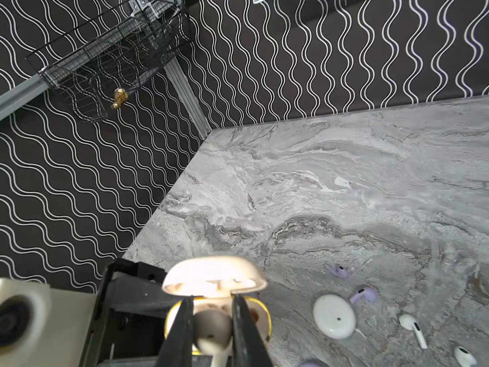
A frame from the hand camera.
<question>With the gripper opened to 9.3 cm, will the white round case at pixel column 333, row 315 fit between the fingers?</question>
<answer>yep</answer>
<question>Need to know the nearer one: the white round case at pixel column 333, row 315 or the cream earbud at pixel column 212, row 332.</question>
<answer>the cream earbud</answer>
